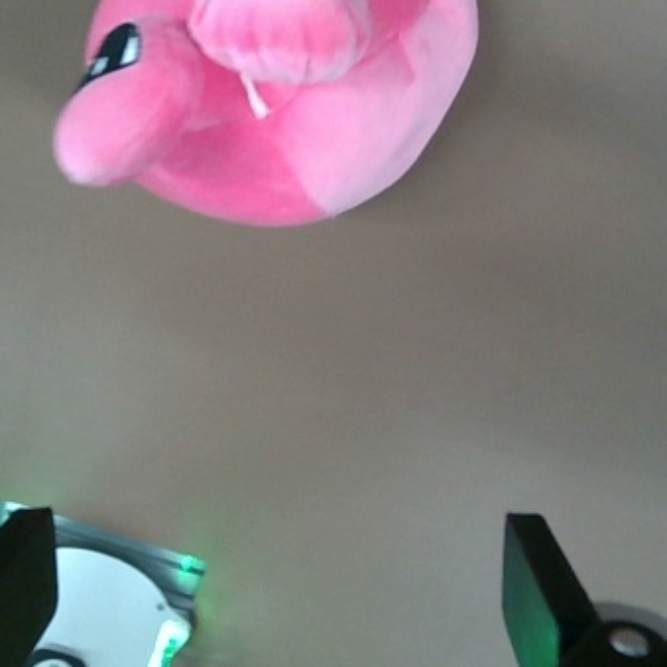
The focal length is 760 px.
Query: How far the fingers are from the toy at pixel (x=280, y=52)?
Result: 13.5cm
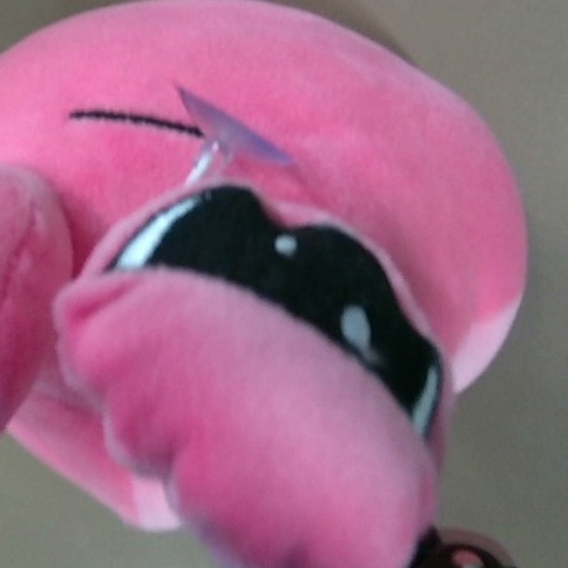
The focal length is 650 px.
Query: How far the fingers are from the toy at pixel (x=238, y=349)?
Result: 9.9cm
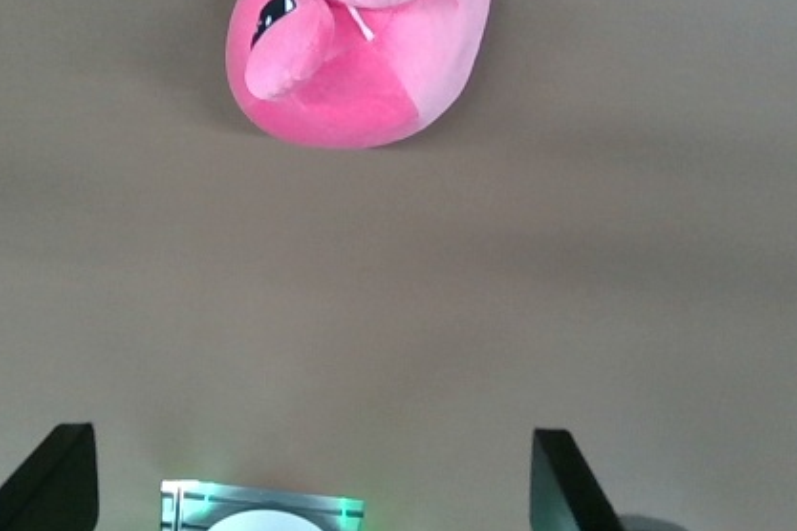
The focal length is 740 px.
Query: How far the fingers are from the toy at pixel (x=356, y=29)?
Result: 27.4cm
